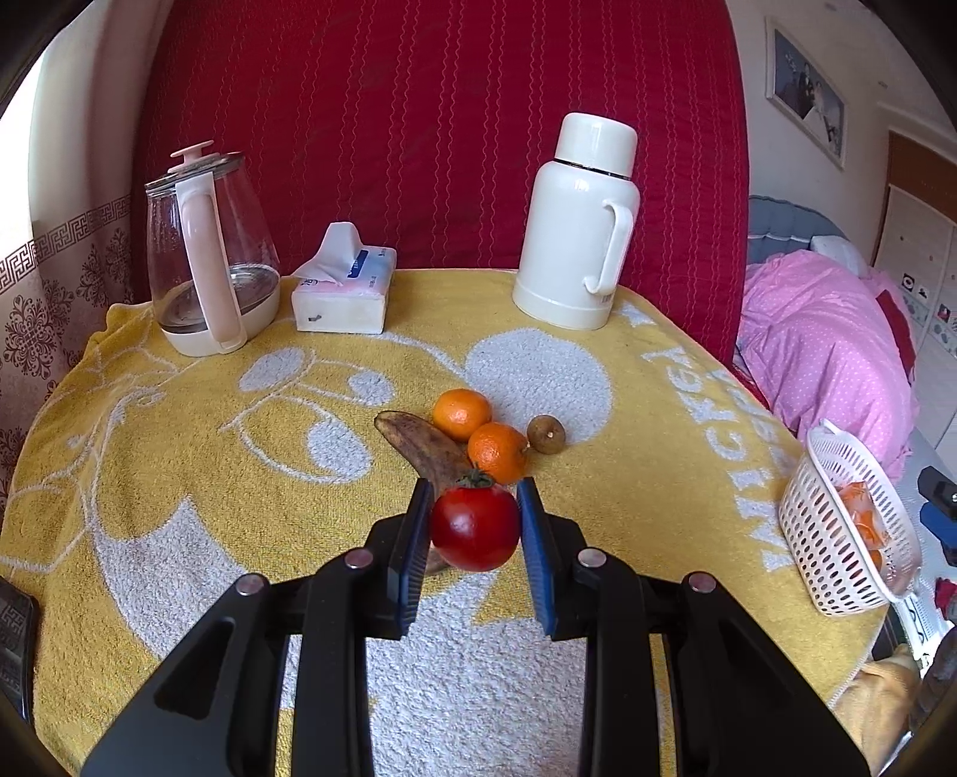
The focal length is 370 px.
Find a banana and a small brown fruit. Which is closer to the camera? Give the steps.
Banana: at (423, 446), depth ≈ 21.9 cm
Small brown fruit: at (546, 433), depth ≈ 24.7 cm
Comparison: 21.9 < 24.7
Answer: banana
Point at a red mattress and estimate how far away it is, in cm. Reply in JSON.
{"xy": [410, 119], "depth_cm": 60.1}
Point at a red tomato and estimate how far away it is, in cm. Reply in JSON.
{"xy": [477, 524], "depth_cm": 10.2}
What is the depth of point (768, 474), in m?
0.25
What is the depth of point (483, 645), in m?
0.15
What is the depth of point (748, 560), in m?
0.19
